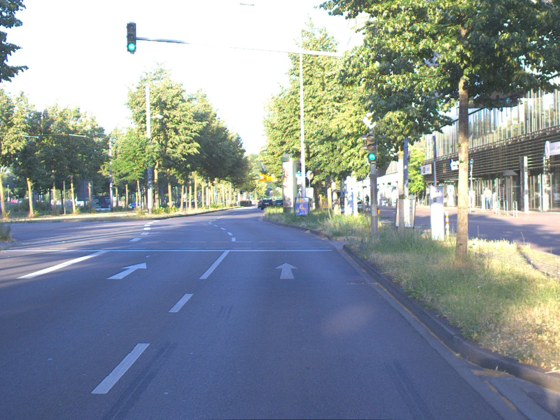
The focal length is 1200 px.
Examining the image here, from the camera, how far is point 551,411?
816 cm

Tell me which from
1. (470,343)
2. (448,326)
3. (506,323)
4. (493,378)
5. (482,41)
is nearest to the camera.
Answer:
(493,378)

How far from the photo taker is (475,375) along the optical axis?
10050 mm

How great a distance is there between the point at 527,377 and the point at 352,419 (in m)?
1.95

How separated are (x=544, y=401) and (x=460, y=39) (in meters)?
12.3

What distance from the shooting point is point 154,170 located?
77090mm

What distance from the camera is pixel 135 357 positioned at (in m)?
11.0

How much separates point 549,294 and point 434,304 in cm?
162

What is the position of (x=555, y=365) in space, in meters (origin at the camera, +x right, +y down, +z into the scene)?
(2.16, 1.21, 9.35)

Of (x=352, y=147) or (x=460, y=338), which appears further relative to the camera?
(x=352, y=147)

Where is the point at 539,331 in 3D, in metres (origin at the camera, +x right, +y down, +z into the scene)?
(2.39, 1.11, 11.01)

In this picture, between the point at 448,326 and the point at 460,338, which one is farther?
the point at 448,326

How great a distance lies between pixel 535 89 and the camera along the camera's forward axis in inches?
862

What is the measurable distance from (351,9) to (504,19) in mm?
2640

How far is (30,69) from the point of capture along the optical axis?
108 ft

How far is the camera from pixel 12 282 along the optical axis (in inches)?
780

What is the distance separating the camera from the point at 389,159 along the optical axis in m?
39.5

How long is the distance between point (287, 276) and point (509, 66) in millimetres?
5192

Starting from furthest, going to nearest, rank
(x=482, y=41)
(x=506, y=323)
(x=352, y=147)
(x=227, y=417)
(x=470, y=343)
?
1. (x=352, y=147)
2. (x=482, y=41)
3. (x=506, y=323)
4. (x=470, y=343)
5. (x=227, y=417)

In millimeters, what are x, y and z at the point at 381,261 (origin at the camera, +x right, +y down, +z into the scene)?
(1950, 987, 23019)

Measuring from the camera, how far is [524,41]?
18.7m

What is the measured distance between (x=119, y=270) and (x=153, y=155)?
54353mm

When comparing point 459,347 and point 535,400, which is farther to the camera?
point 459,347
